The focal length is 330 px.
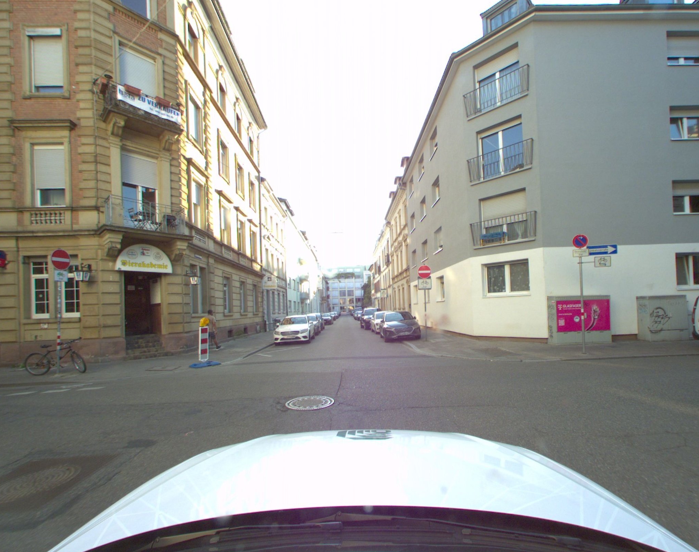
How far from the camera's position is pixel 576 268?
11641mm

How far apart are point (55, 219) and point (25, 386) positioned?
5.85 meters

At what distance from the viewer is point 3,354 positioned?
11.3 m

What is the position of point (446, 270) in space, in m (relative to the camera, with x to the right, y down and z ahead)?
(5.00, -0.23, 16.90)

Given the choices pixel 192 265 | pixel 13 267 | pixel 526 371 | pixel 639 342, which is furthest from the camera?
pixel 192 265

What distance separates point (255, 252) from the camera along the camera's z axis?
25.5 meters

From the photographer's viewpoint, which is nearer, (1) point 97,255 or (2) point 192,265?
(1) point 97,255

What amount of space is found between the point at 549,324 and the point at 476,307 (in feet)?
8.85

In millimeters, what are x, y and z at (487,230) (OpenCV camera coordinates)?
(5609, -1784, 13513)

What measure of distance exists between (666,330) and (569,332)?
11.4ft

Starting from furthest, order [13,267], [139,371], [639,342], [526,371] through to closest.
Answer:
[13,267] → [639,342] → [139,371] → [526,371]

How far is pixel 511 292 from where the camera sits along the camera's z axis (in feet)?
41.7

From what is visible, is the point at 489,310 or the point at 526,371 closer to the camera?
the point at 526,371

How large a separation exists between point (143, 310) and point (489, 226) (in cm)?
1460

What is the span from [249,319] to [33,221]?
1246cm

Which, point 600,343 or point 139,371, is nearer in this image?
point 139,371

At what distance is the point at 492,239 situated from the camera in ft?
43.6

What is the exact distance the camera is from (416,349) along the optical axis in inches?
492

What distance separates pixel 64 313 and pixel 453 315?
51.3 ft

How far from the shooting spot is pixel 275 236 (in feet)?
105

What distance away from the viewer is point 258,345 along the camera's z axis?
16.4 meters

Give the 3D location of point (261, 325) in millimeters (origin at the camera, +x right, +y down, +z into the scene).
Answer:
(-6647, 3742, 25239)

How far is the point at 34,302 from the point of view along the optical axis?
469 inches
